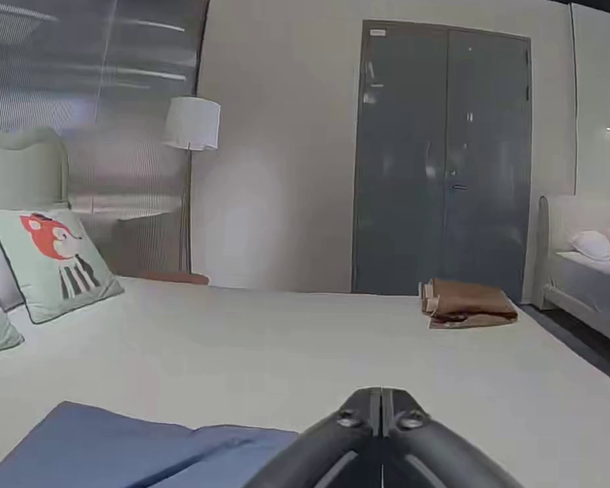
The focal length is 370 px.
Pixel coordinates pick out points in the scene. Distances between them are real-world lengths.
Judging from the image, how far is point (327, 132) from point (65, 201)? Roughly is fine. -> I get 197 cm.
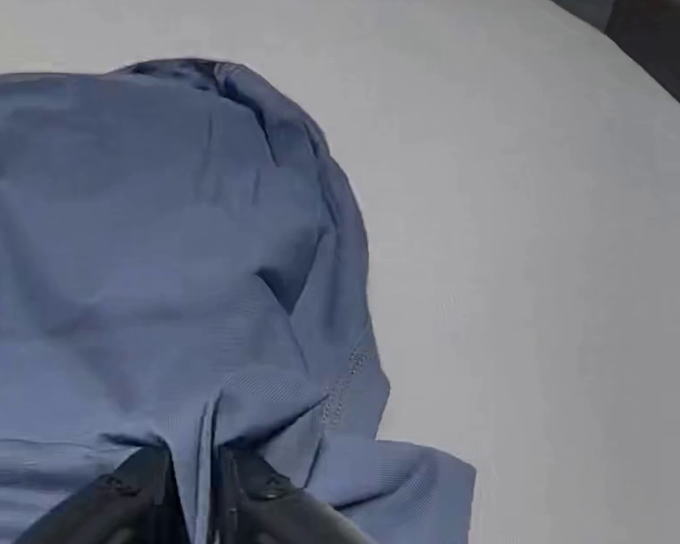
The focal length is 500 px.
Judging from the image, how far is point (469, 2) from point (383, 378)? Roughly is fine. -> I get 47 cm.
